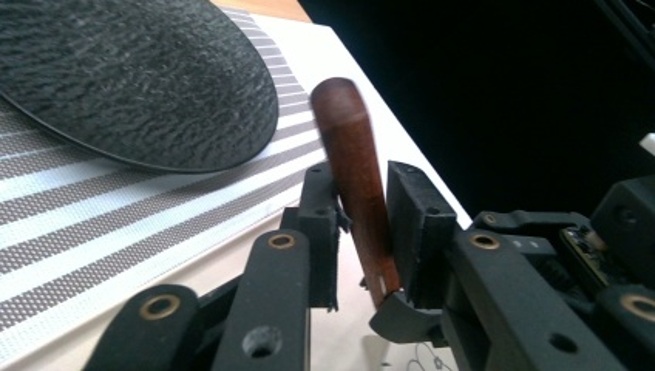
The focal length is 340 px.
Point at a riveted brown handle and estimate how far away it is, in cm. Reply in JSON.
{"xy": [337, 104], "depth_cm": 7.9}
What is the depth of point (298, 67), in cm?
40.3
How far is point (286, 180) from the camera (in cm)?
29.3
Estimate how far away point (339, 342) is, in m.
0.239
